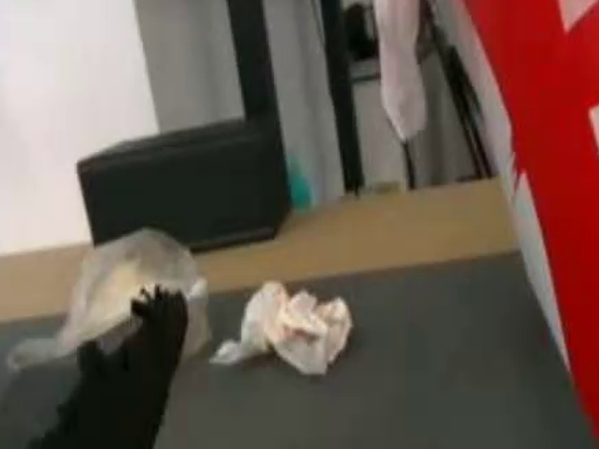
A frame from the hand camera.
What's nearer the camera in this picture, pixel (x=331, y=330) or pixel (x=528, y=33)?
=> pixel (x=528, y=33)
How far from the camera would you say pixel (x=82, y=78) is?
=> approximately 0.945 metres
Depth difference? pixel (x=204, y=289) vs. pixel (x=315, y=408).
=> approximately 0.128 metres
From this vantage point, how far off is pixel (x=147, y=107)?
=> approximately 0.931 metres
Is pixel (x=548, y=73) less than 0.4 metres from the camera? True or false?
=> true
